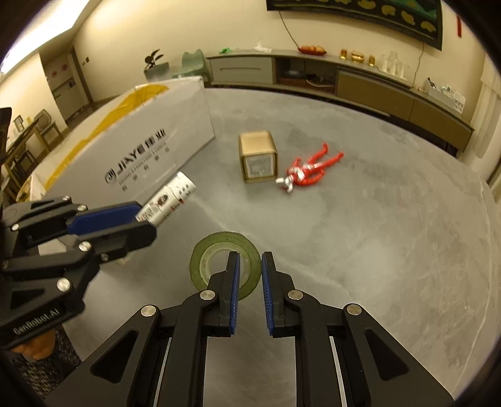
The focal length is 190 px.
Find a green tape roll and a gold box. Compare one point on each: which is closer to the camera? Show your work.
Green tape roll: at (218, 242), depth ≈ 12.6 cm
Gold box: at (256, 146), depth ≈ 23.3 cm
Comparison: 12.6 < 23.3
Answer: green tape roll
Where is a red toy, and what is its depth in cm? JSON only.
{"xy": [301, 174], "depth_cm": 23.8}
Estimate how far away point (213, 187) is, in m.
0.262
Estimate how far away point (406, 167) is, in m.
0.255
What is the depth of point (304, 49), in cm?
109.2
